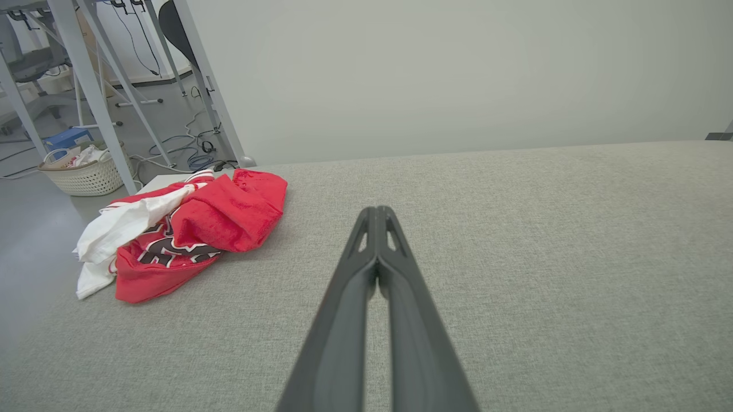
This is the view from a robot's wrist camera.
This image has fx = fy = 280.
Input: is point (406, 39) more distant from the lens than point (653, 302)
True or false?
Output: True.
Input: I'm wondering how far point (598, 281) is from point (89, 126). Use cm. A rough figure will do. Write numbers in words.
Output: Two hundred fifty-six centimetres.
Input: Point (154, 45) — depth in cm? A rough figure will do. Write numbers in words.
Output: Two hundred twelve centimetres.
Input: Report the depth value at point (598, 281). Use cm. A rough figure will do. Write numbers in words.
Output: Twenty-four centimetres.
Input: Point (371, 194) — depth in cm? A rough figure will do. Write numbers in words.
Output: Thirty-six centimetres.
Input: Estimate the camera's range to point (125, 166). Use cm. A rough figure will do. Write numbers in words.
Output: Ninety-five centimetres.
